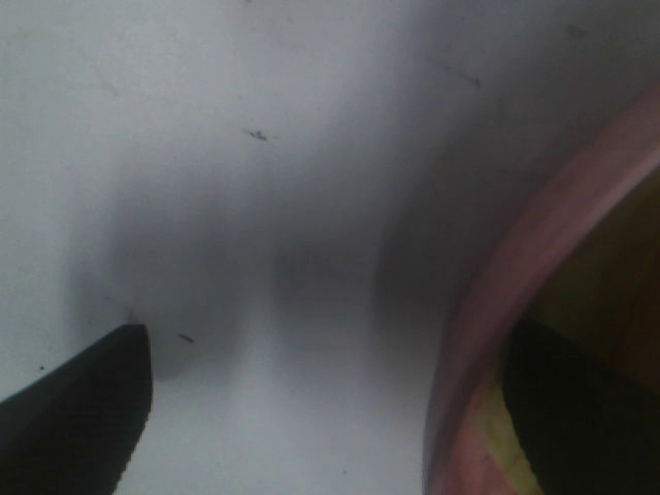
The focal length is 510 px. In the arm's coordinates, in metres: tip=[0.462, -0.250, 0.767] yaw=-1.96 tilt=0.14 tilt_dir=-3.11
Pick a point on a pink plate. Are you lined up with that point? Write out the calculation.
Pink plate: at (536, 268)
Where the gripper would land: (328, 336)
Error right in the picture ≈ 0.045 m
Error up in the picture ≈ 0.024 m
Picture right, in the arm's axes = (cos(yaw), sin(yaw)) = (cos(-1.96), sin(-1.96)) = (-0.379, -0.925)
Picture up, in the arm's axes = (-sin(yaw), cos(yaw)) = (0.925, -0.379)
Move = error right × picture right + error up × picture up = 0.045 × (-0.379, -0.925) + 0.024 × (0.925, -0.379) = (0.005, -0.051) m
Goal = tip + move = (0.462, -0.250) + (0.005, -0.051) = (0.467, -0.301) m
Length of the move = √(0.005² + (-0.051)²) = 0.051 m
Lined up (within 0.02 m)? 0.051 ≥ 0.02, so no
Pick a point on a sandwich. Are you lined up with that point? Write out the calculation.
Sandwich: at (614, 259)
Where the gripper would land: (328, 336)
Error right in the picture ≈ 0.062 m
Error up in the picture ≈ 0.025 m
Picture right, in the arm's axes = (cos(yaw), sin(yaw)) = (cos(-1.96), sin(-1.96)) = (-0.379, -0.925)
Picture up, in the arm's axes = (-sin(yaw), cos(yaw)) = (0.925, -0.379)
Move = error right × picture right + error up × picture up = 0.062 × (-0.379, -0.925) + 0.025 × (0.925, -0.379) = (0.000, -0.067) m
Goal = tip + move = (0.462, -0.250) + (0.000, -0.067) = (0.462, -0.317) m
Length of the move = √(0.000² + (-0.067)²) = 0.067 m
Lined up (within 0.02 m)? 0.067 ≥ 0.02, so no
